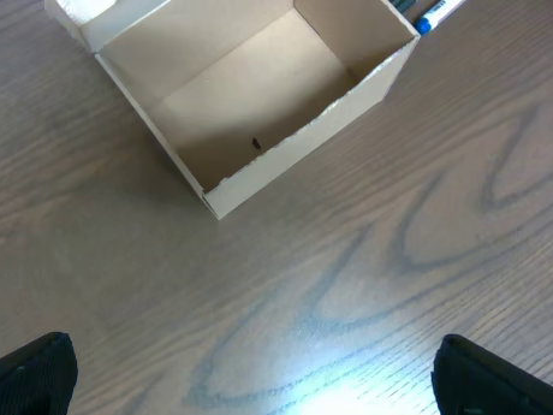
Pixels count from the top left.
Input: Work out how much the end effector should move sideways and vertically to point at the cardboard at pixel (245, 76). (Unit: cm)
Output: 0.5 centimetres left and 2.8 centimetres up in the gripper's own frame.
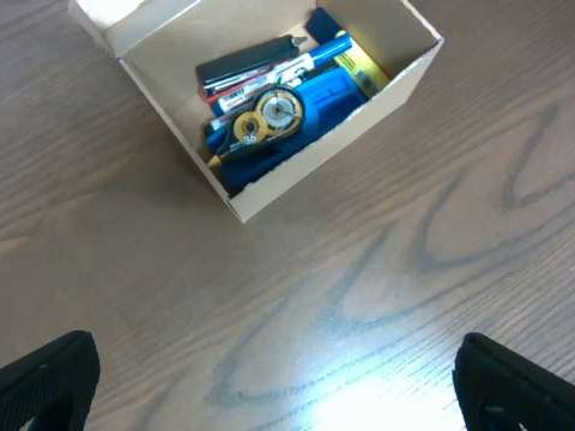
Input: Work out how much the end effector should move sideways and vertically to point at the cardboard at pixel (164, 35). (Unit: cm)
Output: 8.2 centimetres left and 6.6 centimetres up in the gripper's own frame.
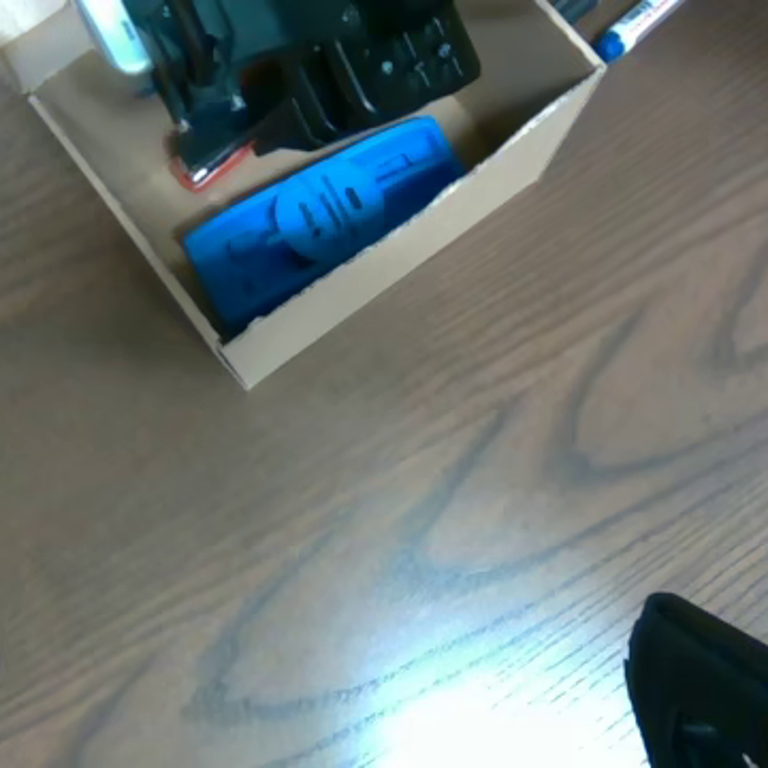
Input: Work out how much the end effector should move sideways and vertically to point at the cardboard at pixel (69, 84). (Unit: cm)
Output: 9.8 centimetres left and 5.8 centimetres up in the gripper's own frame.
